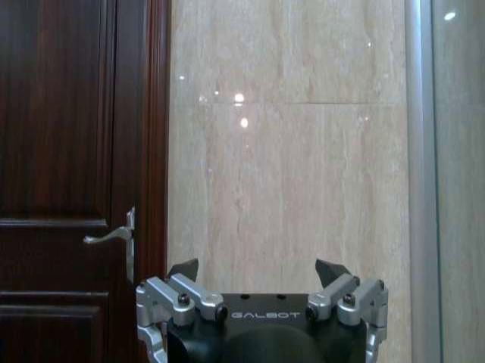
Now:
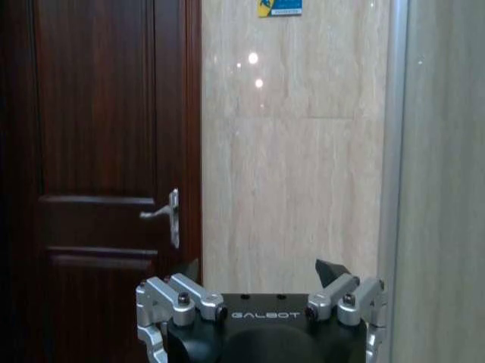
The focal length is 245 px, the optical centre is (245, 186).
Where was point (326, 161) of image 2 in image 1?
[334, 159]
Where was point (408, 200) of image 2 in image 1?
[448, 206]
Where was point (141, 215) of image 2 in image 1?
[85, 240]
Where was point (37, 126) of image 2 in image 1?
out of view
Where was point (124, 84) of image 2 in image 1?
[75, 73]
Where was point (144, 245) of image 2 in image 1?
[90, 284]
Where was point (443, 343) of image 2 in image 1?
out of view
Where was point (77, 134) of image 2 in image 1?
[8, 136]
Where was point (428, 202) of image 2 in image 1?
[474, 210]
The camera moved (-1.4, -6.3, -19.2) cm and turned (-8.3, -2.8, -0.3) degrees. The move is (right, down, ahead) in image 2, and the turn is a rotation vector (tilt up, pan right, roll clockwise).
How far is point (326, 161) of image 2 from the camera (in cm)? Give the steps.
Match in image 1: (334, 159)
Lens distortion: small, but non-square pixels can throw off triangulation
Depth by eye: about 69.0 cm
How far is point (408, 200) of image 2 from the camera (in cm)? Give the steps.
Match in image 1: (448, 206)
Lens distortion: small
With the camera's turn undone = (448, 206) rotated by (8.3, 2.8, 0.3) degrees = (469, 172)
Shift in x = 469 - 408 = 61 px
Pixels from centre = 469 - 245 = 224 px
Depth = (focal length * move right - pixels from centre * move ahead) / shift = (245 * (-1.4) - 224 * (-19.2)) / 61 = (-343 - (-4300.8)) / 61 = 3957.8 / 61 = 64.9 cm
